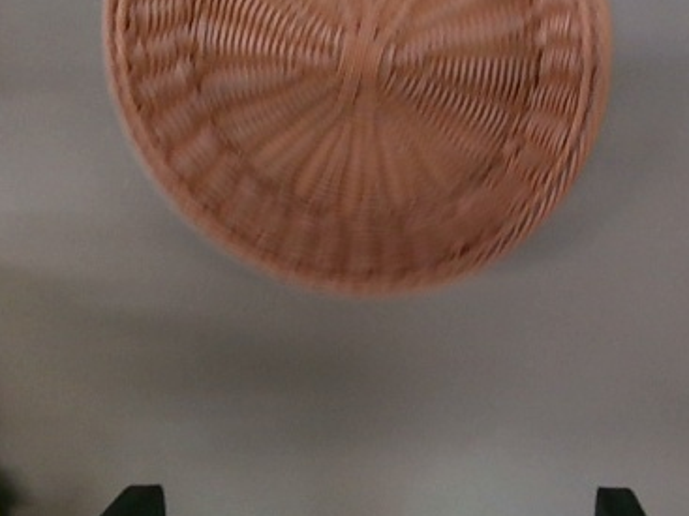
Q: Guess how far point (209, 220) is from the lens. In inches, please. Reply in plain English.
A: The camera is 18.9 in from point (209, 220).
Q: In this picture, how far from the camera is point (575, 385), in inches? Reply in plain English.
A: Somewhere near 22.0 in.
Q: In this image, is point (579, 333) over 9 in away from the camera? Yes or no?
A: yes
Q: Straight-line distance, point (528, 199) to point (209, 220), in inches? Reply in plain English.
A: Estimated: 8.0 in.
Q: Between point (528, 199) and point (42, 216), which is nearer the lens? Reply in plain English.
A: Point (528, 199) is closest.
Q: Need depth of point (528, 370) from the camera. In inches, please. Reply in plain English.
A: 22.0 in.
